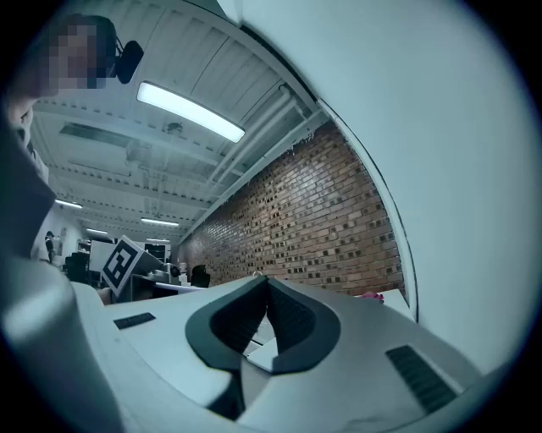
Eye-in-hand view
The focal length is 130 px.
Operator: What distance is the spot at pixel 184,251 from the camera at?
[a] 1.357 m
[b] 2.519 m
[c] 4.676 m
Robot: [c]
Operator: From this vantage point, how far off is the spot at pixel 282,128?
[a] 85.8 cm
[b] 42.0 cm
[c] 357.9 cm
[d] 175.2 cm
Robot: [d]
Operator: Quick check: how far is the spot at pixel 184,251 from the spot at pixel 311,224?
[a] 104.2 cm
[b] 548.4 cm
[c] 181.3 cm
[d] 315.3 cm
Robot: [b]
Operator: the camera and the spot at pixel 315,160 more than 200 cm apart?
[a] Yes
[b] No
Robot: [b]
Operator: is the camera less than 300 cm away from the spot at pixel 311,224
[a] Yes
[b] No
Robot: [a]
